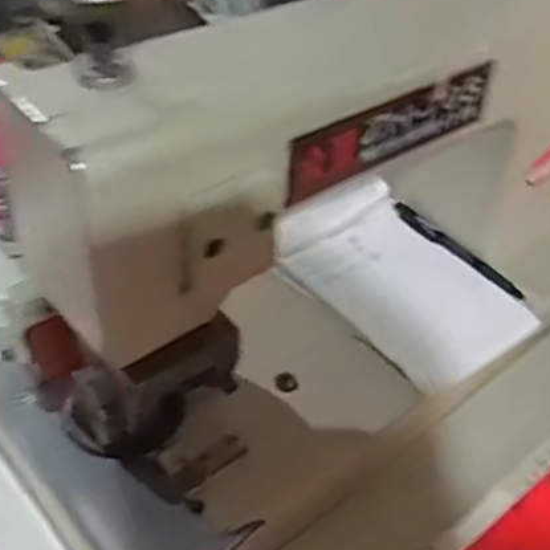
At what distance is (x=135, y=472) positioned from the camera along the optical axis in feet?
1.622

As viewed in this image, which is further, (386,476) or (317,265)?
(317,265)

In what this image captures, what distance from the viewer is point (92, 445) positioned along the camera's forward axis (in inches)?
19.89

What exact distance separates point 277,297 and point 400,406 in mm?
127

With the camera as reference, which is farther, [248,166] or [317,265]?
[317,265]

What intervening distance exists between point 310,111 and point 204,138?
2.34 inches

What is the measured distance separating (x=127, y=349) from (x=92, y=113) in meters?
0.136

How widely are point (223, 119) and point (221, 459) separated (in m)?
0.222

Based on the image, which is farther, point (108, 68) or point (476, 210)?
point (476, 210)

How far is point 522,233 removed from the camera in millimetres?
615

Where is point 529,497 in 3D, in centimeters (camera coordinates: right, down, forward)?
(17.9, 15.7, 55.9)

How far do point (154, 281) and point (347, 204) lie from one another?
0.301 meters

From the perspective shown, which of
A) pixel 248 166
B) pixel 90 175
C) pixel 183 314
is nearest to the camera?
pixel 90 175

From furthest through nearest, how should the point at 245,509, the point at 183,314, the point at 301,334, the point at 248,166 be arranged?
the point at 301,334 → the point at 245,509 → the point at 183,314 → the point at 248,166

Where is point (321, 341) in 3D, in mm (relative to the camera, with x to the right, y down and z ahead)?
(34, 48, 581)

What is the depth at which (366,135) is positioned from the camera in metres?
0.434

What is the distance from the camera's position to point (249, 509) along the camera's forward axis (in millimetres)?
503

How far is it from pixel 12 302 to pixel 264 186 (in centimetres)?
19.8

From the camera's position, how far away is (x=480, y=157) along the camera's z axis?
59.6 cm

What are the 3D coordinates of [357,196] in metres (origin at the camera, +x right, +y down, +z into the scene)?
(0.070, -0.067, 0.677)

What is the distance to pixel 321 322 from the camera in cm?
58.6

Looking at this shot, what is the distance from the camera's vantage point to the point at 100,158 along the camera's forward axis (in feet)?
1.109

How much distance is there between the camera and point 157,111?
0.355 meters
